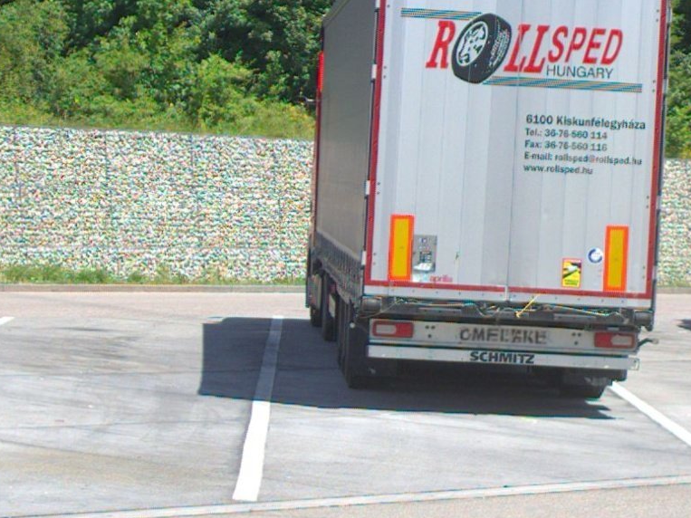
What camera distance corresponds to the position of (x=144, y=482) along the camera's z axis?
65.1ft

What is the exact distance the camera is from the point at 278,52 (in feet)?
196

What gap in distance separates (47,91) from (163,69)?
3.12 metres

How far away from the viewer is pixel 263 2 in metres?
58.7

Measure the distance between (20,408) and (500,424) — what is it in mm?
4033

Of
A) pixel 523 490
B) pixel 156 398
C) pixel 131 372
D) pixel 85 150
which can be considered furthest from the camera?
pixel 85 150

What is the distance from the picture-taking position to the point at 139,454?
859 inches

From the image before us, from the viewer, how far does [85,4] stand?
184ft

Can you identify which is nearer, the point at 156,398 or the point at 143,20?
the point at 156,398

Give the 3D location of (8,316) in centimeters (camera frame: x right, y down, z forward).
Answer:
(-433, 73, 3985)

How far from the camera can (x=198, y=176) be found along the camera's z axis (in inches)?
2140

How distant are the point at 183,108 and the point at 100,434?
114 ft

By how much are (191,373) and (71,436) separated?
7367 mm

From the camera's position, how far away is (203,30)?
58.0m

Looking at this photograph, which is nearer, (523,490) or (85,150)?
(523,490)

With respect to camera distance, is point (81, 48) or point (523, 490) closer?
point (523, 490)

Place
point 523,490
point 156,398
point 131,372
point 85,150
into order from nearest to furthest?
point 523,490 → point 156,398 → point 131,372 → point 85,150

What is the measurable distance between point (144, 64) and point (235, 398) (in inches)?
1159

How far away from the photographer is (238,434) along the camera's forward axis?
2355 centimetres

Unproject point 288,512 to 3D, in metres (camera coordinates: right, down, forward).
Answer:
(-0.34, 1.50, 18.52)

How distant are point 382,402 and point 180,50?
100 feet

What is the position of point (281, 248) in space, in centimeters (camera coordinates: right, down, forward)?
(-114, -18, 5528)

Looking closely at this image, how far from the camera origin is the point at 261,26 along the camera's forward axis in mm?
60652
